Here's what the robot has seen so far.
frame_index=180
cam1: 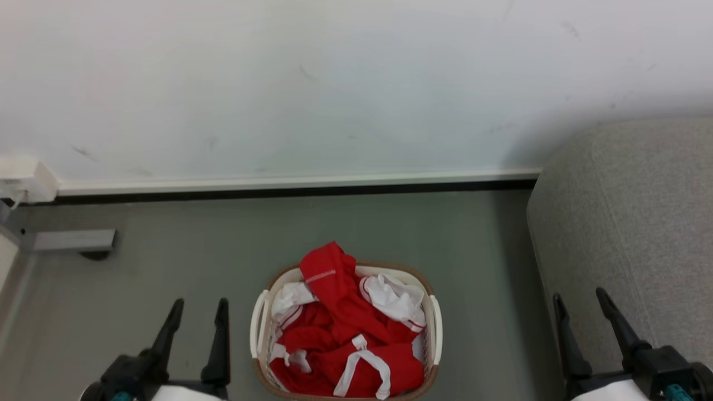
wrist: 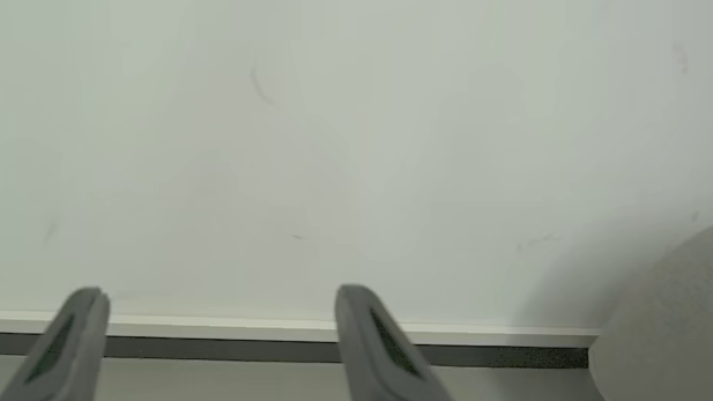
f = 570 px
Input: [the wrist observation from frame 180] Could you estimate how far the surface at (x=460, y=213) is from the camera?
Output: about 70.1cm
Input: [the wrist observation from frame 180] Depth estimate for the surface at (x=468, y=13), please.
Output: about 58.0cm
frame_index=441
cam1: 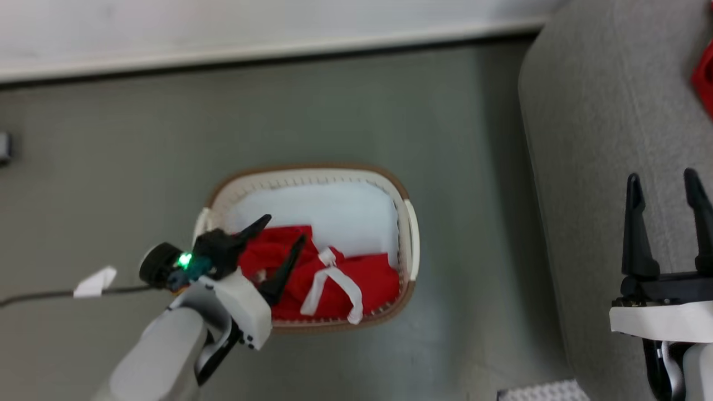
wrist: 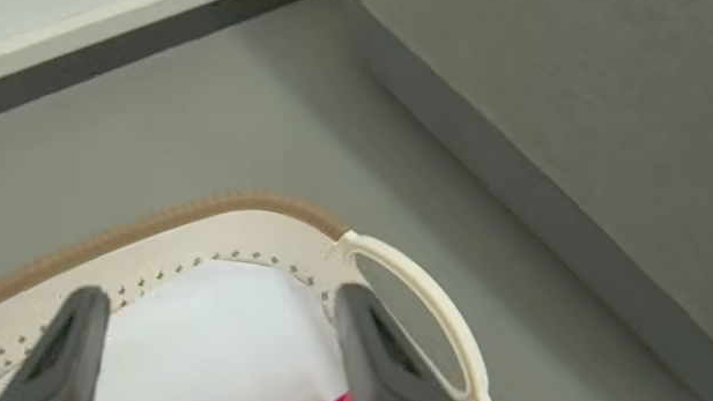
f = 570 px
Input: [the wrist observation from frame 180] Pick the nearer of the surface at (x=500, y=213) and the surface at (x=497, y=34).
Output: the surface at (x=497, y=34)
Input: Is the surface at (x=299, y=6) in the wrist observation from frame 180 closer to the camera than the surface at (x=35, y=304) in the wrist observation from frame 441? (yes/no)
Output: no
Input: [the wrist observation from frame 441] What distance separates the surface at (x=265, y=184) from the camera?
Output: about 53.4cm
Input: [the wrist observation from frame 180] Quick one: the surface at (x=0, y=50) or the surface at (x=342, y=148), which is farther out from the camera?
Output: the surface at (x=342, y=148)
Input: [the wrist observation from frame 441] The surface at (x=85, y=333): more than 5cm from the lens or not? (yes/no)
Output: yes
